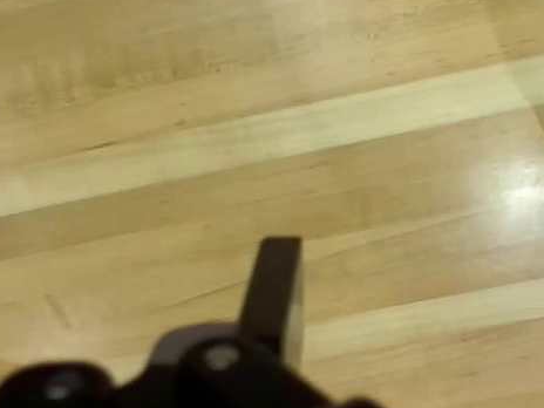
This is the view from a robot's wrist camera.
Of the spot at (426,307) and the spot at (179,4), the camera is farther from the spot at (426,307).
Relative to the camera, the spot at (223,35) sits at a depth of 42.9 cm.
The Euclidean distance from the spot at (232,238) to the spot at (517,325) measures 17.2 cm.
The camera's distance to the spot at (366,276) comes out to 48.5 cm.
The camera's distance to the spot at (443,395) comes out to 51.8 cm.
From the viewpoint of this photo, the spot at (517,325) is 49.0 cm away.
